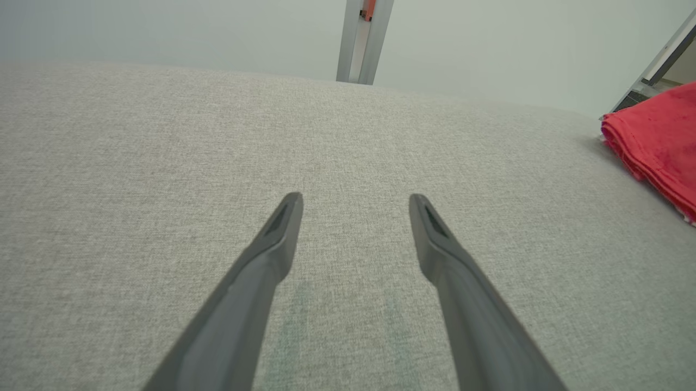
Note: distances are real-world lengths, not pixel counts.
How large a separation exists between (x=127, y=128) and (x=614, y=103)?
138.0cm

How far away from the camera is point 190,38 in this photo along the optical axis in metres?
0.533

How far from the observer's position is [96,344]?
0.106 metres

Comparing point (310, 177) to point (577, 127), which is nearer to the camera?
point (310, 177)

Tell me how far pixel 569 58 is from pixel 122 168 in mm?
1048

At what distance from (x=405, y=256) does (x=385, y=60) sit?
1.956 ft

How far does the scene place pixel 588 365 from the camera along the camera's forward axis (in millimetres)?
141

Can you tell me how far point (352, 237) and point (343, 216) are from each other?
0.056 feet

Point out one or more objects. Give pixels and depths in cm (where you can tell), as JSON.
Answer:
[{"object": "garment", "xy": [658, 138]}, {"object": "grey metal post", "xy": [361, 40], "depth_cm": 61.7}]

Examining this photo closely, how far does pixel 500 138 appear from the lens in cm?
30.6

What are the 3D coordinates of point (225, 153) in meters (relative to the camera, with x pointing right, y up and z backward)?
(-0.097, 0.024, -0.202)

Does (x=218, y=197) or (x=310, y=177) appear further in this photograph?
(x=310, y=177)

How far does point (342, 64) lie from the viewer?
0.639m

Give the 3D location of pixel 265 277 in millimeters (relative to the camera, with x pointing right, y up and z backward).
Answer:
(-23, -25, -70)

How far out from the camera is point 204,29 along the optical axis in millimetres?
528

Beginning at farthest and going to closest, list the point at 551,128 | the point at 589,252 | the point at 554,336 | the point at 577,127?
1. the point at 577,127
2. the point at 551,128
3. the point at 589,252
4. the point at 554,336

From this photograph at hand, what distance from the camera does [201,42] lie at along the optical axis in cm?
54.3

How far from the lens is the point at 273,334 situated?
0.123 m
